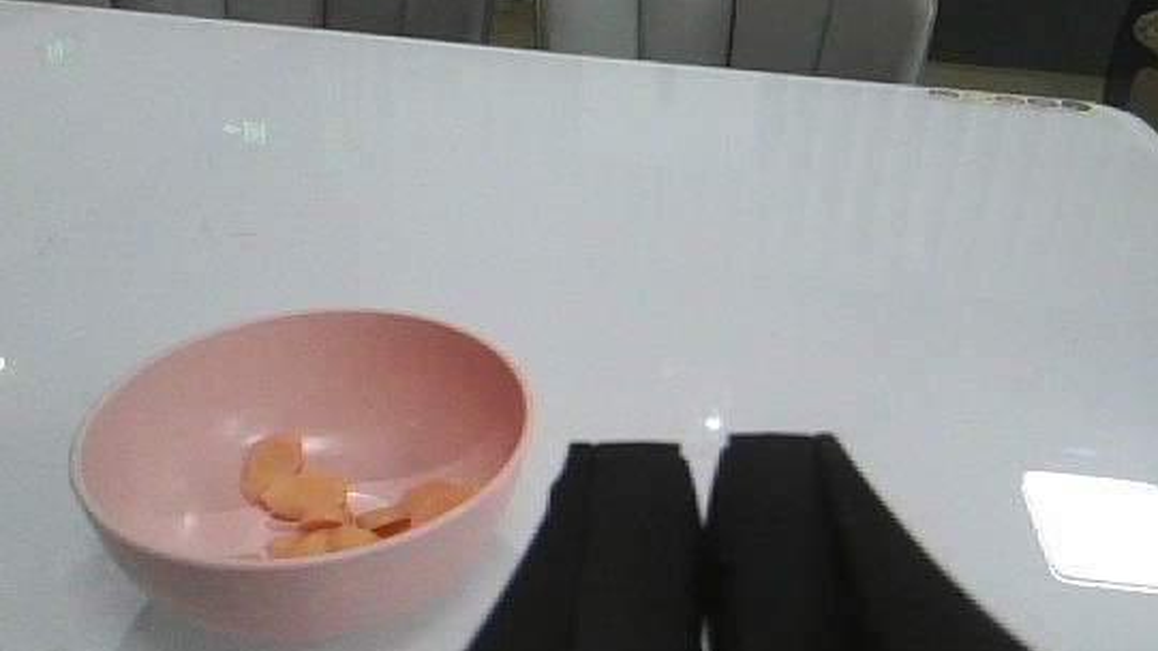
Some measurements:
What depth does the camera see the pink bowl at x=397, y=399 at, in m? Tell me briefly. Relative to the camera, the pink bowl at x=397, y=399 sits at a depth of 0.394 metres.
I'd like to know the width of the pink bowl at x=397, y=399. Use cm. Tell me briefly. The physical width of the pink bowl at x=397, y=399 comes out to 13.1 centimetres.
